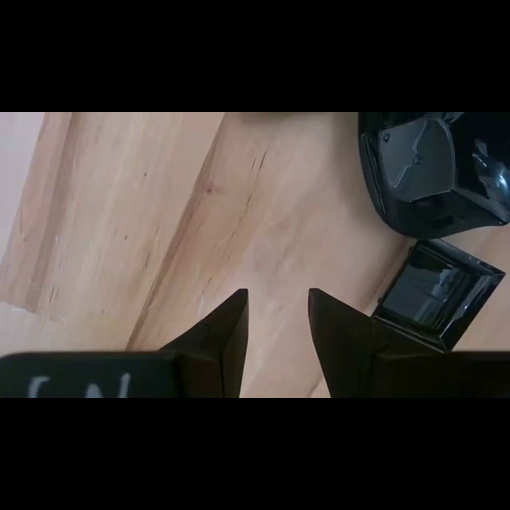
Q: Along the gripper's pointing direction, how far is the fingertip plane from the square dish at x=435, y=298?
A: 5 centimeters
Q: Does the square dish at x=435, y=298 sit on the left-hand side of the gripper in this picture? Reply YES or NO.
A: NO
